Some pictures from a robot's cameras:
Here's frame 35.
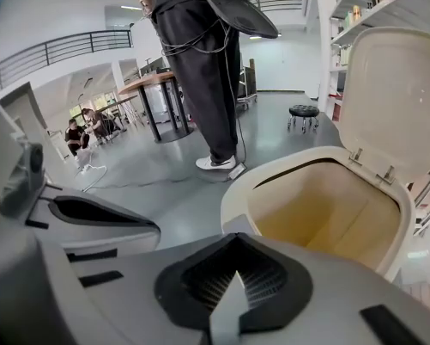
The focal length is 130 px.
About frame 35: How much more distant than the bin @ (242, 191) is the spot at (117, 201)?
0.69 meters.

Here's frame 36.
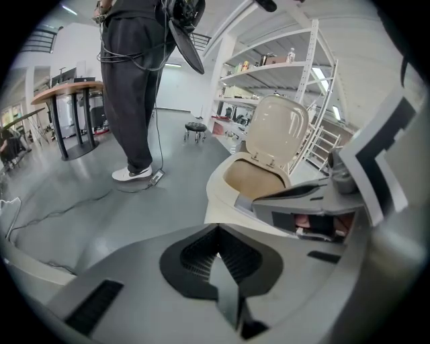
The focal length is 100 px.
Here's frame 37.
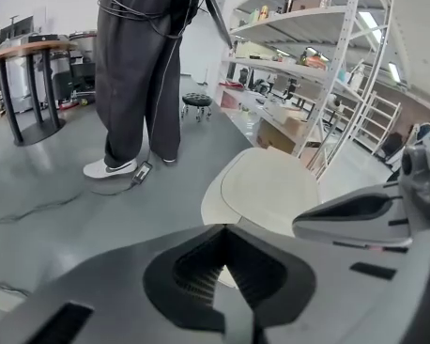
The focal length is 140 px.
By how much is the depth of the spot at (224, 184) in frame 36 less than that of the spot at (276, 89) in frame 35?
3.88 meters.

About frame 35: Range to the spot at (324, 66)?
1.18 meters.

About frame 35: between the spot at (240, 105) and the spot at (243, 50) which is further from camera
The spot at (243, 50).

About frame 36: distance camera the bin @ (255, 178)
0.37 meters.

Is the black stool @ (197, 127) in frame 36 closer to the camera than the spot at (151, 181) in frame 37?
Nope.

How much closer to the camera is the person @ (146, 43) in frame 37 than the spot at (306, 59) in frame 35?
2.53 meters.

